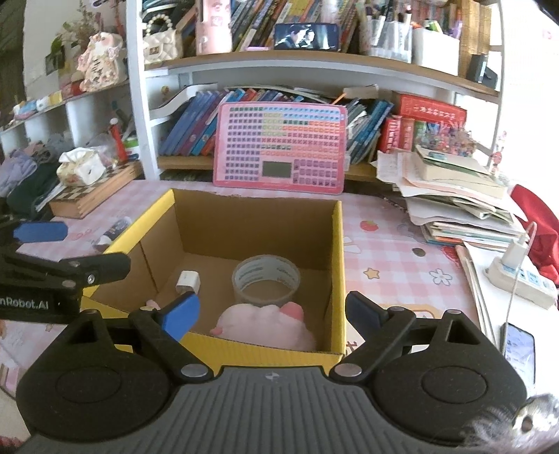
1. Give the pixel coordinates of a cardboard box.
(341,262)
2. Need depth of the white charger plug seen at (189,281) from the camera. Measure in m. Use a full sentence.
In camera coordinates, the white charger plug seen at (189,281) has a depth of 0.323 m.
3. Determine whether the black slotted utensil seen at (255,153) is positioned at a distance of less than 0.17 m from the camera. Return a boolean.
I can't tell, because I don't see any black slotted utensil.
